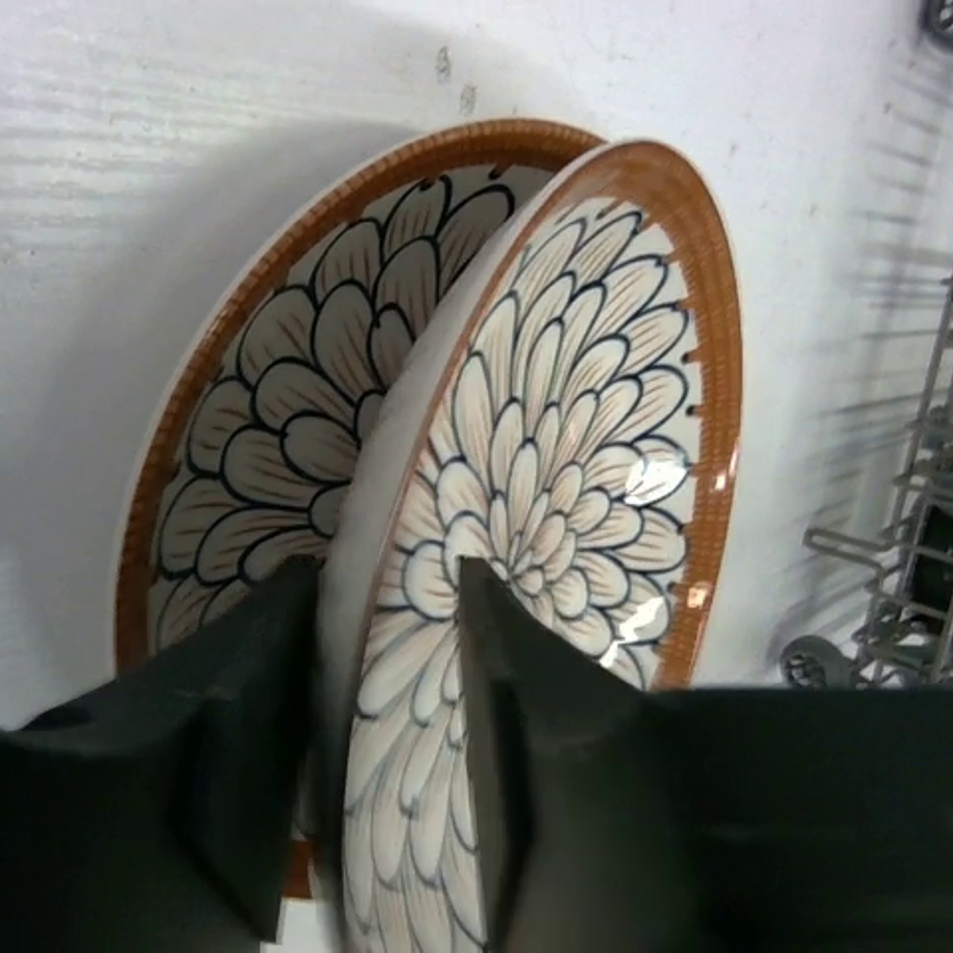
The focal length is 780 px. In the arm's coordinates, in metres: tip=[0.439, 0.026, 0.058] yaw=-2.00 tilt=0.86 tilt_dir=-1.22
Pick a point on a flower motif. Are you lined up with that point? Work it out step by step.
Flower motif: at (276, 431)
Where the gripper would land if lowered vertically: (290, 520)
Gap right in the image ≈ -0.003 m
Gap up in the image ≈ 0.022 m
Image right, in the arm's axes = (cos(yaw), sin(yaw)) = (cos(-2.00), sin(-2.00)) = (-0.416, -0.909)
Image up, in the arm's axes = (-sin(yaw), cos(yaw)) = (0.909, -0.416)
Move = gap right × image right + gap up × image up = -0.003 × (-0.416, -0.909) + 0.022 × (0.909, -0.416) = (0.021, -0.006) m
Goal = tip + move = (0.439, 0.026) + (0.021, -0.006) = (0.460, 0.020) m
Length of the move = √(0.021² + (-0.006)²) = 0.022 m
Lined up (within 0.02 m)? 0.022 ≥ 0.02, so no
